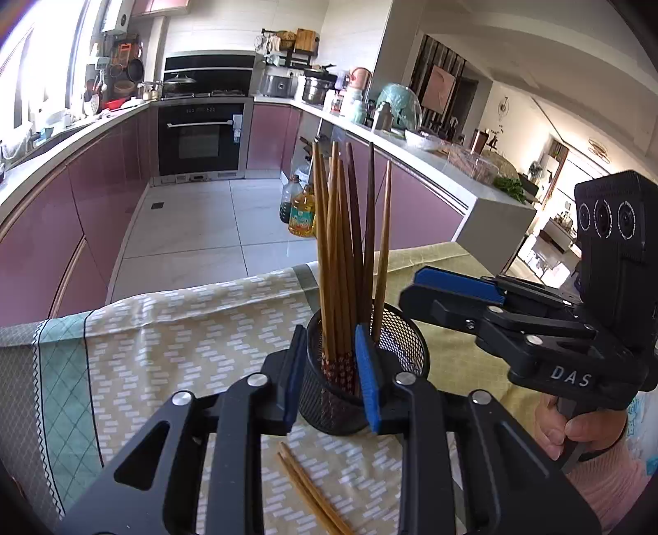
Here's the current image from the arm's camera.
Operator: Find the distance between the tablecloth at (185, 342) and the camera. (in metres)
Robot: About 0.22 m.
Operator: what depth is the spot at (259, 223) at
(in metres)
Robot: About 1.68 m.
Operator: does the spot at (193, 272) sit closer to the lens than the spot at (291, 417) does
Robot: No.
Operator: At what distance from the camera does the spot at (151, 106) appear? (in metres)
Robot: About 1.30 m.
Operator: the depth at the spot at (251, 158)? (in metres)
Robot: About 2.05 m.
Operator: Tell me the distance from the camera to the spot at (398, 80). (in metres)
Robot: About 1.38 m.
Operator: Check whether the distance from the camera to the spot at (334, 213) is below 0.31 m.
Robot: Yes.
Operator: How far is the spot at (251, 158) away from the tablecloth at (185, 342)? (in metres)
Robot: About 2.18 m.
